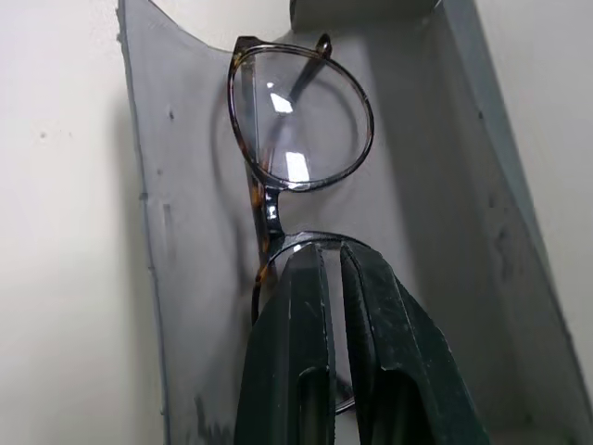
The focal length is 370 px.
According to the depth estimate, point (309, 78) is 13.2 centimeters from the camera.
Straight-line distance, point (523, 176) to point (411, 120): 4.2 centimeters.
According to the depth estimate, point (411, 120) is 12.8 centimeters from the camera.
